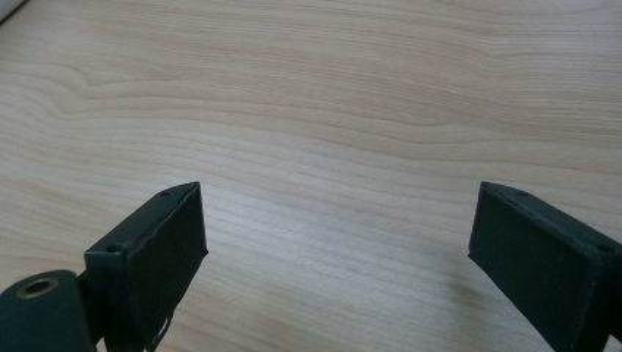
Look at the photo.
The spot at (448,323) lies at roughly 109 millimeters from the camera.
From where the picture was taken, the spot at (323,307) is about 119 millimeters away.
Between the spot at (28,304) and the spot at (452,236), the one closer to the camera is the spot at (28,304).
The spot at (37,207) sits 170 millimeters from the camera.
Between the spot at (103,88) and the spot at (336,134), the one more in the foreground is the spot at (336,134).
